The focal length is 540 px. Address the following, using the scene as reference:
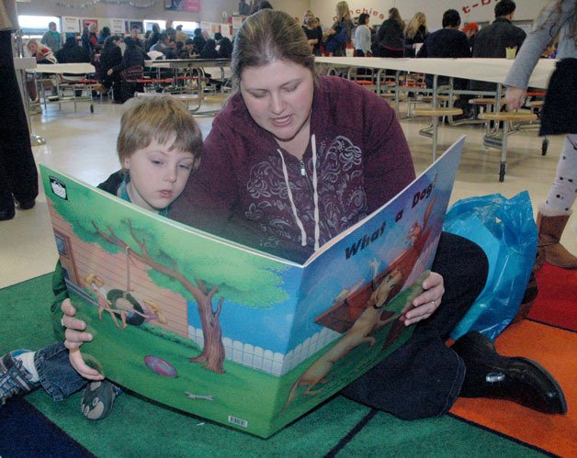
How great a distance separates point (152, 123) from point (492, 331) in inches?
36.8

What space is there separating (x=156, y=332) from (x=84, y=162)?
3.20 m

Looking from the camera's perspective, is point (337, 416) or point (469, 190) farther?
point (469, 190)

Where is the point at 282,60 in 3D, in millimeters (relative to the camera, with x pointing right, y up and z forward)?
(-11, 298, 953)

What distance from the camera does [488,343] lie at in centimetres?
114

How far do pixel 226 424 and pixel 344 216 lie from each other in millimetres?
480

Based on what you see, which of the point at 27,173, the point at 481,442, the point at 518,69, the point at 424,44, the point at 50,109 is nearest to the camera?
the point at 481,442

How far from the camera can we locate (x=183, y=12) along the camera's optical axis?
13242 mm

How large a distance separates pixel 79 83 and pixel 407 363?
27.1ft

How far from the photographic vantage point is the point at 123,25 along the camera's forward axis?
39.2 feet

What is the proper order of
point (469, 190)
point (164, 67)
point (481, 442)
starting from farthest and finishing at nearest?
point (164, 67), point (469, 190), point (481, 442)

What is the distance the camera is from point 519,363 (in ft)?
3.42

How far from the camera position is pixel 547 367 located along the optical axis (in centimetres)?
121

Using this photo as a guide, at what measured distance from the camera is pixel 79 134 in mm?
4945

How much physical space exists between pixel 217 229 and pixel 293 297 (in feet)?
1.50

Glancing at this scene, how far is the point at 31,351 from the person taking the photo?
46.4 inches

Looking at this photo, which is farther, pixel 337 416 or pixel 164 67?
pixel 164 67

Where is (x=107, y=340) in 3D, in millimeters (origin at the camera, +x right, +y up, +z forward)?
(-271, -166, 808)

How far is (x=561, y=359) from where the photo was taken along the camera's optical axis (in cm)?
125

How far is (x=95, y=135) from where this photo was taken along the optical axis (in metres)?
4.88

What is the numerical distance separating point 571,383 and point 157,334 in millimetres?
905

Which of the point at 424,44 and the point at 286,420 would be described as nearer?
the point at 286,420

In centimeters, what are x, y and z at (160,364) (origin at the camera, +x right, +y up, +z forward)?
(-18, -19, 77)
